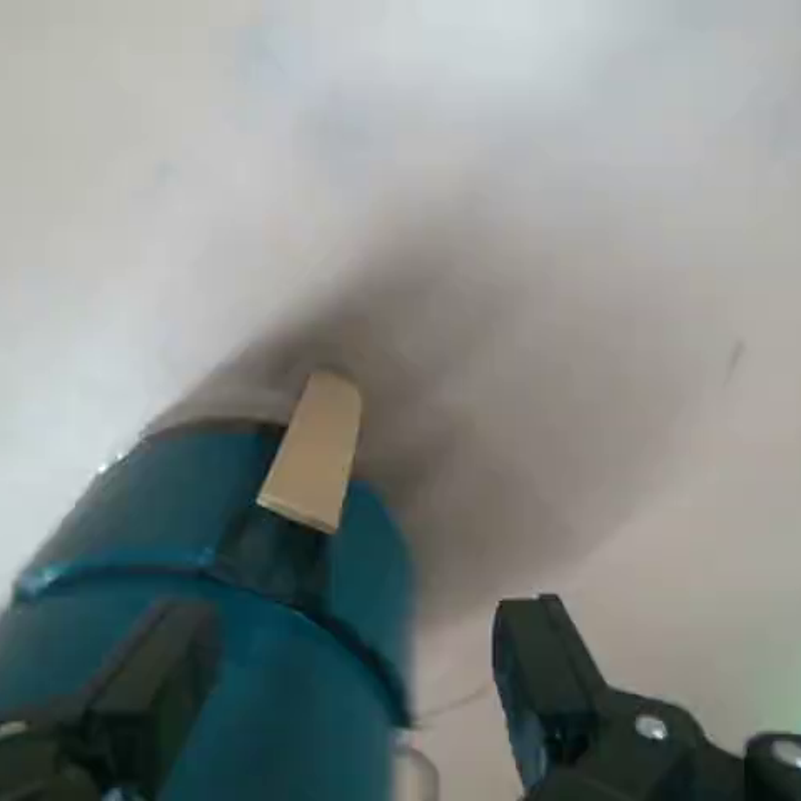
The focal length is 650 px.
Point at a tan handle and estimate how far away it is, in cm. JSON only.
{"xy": [314, 441], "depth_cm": 31.3}
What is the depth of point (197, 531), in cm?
29.6
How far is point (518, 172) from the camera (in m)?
0.333
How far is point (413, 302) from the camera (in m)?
0.364
